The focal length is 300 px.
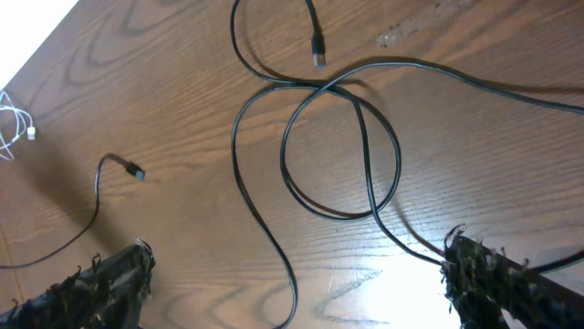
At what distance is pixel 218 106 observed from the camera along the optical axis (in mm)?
393

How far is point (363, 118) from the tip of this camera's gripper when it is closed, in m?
0.239

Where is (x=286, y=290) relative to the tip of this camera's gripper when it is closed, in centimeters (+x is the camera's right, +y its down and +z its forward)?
(-0.3, 13.0, 28.8)

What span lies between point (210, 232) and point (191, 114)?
0.564 ft

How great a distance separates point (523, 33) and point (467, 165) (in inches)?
4.53

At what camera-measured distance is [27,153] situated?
670 mm

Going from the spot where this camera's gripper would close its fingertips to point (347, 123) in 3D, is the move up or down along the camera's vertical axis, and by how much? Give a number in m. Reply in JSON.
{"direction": "up", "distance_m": 0.076}

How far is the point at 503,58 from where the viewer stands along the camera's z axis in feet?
0.806

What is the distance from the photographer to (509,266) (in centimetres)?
7.4

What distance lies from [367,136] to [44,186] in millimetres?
721

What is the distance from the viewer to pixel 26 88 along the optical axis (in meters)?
0.633

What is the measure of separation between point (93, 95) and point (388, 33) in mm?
503

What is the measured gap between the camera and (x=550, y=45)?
23.1 centimetres

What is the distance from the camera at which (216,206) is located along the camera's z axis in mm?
420

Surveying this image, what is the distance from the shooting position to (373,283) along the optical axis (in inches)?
12.87

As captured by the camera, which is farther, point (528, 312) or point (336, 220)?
point (336, 220)

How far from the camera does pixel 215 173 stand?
41.2 cm

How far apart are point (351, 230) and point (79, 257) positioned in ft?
1.980

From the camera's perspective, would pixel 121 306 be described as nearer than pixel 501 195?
Yes

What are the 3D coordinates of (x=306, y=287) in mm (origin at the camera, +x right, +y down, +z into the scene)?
(21, 155, 369)

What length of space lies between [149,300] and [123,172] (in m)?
0.233

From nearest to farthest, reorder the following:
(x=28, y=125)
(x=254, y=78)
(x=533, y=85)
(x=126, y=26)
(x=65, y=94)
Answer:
(x=533, y=85) → (x=254, y=78) → (x=126, y=26) → (x=65, y=94) → (x=28, y=125)

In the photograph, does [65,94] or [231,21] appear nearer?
[231,21]

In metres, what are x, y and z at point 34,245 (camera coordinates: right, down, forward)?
(-0.627, 0.202, 0.720)

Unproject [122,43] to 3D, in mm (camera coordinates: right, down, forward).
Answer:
(-265, -190, 466)

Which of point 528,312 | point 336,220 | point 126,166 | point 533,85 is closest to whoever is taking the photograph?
point 528,312

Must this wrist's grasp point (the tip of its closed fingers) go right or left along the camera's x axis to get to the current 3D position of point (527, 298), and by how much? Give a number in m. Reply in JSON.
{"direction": "right", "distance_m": 0.052}
